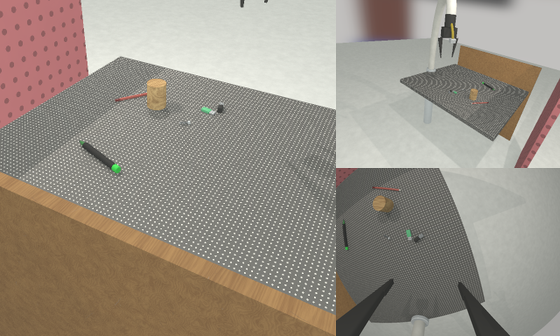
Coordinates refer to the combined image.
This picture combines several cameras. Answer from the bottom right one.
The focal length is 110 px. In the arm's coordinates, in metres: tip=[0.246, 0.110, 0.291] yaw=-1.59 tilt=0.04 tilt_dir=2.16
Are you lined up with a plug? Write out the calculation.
Plug: pixel (418, 238)
Where the gripper would land: (434, 242)
Offset right in the picture ~ -0.052 m
Offset up in the picture ~ 0.016 m
Picture right, in the arm's axes = (cos(yaw), sin(yaw)) = (cos(-1.59), sin(-1.59)) = (-0.019, -1.000)
Picture up, in the arm's axes = (-sin(yaw), cos(yaw)) = (1.000, -0.019)
Move = offset right * picture right + offset up * picture up = -0.052 * (-0.019, -1.000) + 0.016 * (1.000, -0.019) = (0.017, 0.052) m
Goal = tip + move = (0.246, 0.110) + (0.017, 0.052) = (0.263, 0.162) m
Length of the move = sqrt(0.017**2 + 0.052**2) = 0.055 m
Lined up (within 0.02 m)? 0.055 >= 0.02, so no
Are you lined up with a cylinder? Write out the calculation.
Cylinder: pixel (382, 204)
Where the gripper would land: (434, 242)
Offset right in the picture ~ -0.157 m
Offset up in the picture ~ 0.123 m
Picture right, in the arm's axes = (cos(yaw), sin(yaw)) = (cos(-1.59), sin(-1.59)) = (-0.019, -1.000)
Picture up, in the arm's axes = (-sin(yaw), cos(yaw)) = (1.000, -0.019)
Move = offset right * picture right + offset up * picture up = -0.157 * (-0.019, -1.000) + 0.123 * (1.000, -0.019) = (0.126, 0.155) m
Goal = tip + move = (0.246, 0.110) + (0.126, 0.155) = (0.372, 0.265) m
Length of the move = sqrt(0.126**2 + 0.155**2) = 0.200 m
Lined up (within 0.02 m)? 0.200 >= 0.02, so no
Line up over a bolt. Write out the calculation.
Bolt: pixel (387, 236)
Where the gripper would land: (434, 242)
Offset right in the picture ~ -0.170 m
Offset up in the picture ~ 0.016 m
Picture right, in the arm's axes = (cos(yaw), sin(yaw)) = (cos(-1.59), sin(-1.59)) = (-0.019, -1.000)
Picture up, in the arm's axes = (-sin(yaw), cos(yaw)) = (1.000, -0.019)
Move = offset right * picture right + offset up * picture up = -0.170 * (-0.019, -1.000) + 0.016 * (1.000, -0.019) = (0.019, 0.170) m
Goal = tip + move = (0.246, 0.110) + (0.019, 0.170) = (0.265, 0.280) m
Length of the move = sqrt(0.019**2 + 0.170**2) = 0.171 m
Lined up to begin with (within 0.02 m)? 0.171 >= 0.02, so no
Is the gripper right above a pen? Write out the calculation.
Pen: pixel (387, 188)
Where the gripper would land: (434, 242)
Offset right in the picture ~ -0.179 m
Offset up in the picture ~ 0.193 m
Picture right, in the arm's axes = (cos(yaw), sin(yaw)) = (cos(-1.59), sin(-1.59)) = (-0.019, -1.000)
Picture up, in the arm's axes = (-sin(yaw), cos(yaw)) = (1.000, -0.019)
Move = offset right * picture right + offset up * picture up = -0.179 * (-0.019, -1.000) + 0.193 * (1.000, -0.019) = (0.196, 0.175) m
Goal = tip + move = (0.246, 0.110) + (0.196, 0.175) = (0.442, 0.285) m
Length of the move = sqrt(0.196**2 + 0.175**2) = 0.263 m
Lined up (within 0.02 m)? 0.263 >= 0.02, so no
